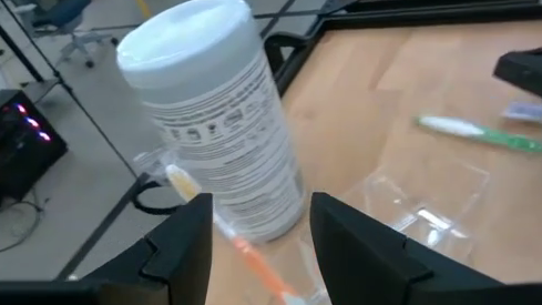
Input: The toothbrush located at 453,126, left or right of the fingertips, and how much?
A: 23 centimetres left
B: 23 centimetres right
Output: B: 23 centimetres right
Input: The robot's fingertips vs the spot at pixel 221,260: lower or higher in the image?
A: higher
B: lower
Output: A: higher
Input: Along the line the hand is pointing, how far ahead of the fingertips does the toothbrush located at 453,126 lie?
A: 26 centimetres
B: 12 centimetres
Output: A: 26 centimetres
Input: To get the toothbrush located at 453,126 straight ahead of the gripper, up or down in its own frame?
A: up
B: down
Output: B: down
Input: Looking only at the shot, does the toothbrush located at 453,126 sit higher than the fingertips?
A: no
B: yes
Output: B: yes
